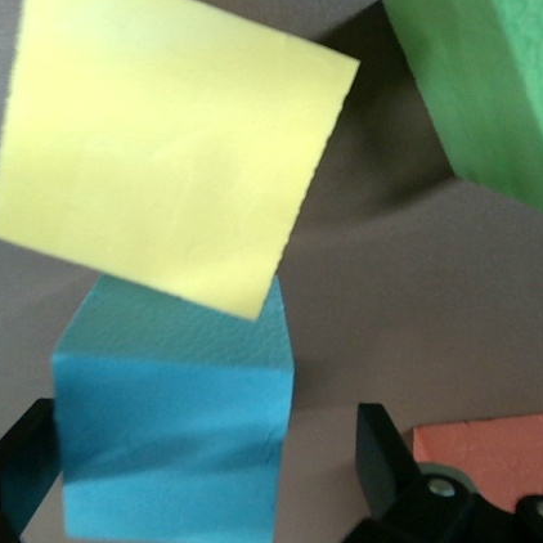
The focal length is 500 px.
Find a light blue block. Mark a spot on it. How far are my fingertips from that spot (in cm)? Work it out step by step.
Where the fingertips would meet: pixel (210, 428), depth ≈ 16.4 cm
Light blue block: pixel (174, 389), depth ≈ 12.1 cm
Forward = object depth - fingertip depth = 12.1 - 16.4 = -4.3 cm
Right of the fingertips ≈ -0.6 cm
Down from the fingertips ≈ -2.6 cm
Straight-line distance = sqrt(forward^2 + right^2 + down^2) = sqrt((-4.3)^2 + (-0.6)^2 + (-2.6)^2) = 5.1 cm
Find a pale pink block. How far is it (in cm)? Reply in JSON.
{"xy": [514, 458], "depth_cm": 17.8}
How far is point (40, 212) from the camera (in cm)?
10.6
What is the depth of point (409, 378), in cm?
19.1
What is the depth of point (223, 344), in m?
0.127
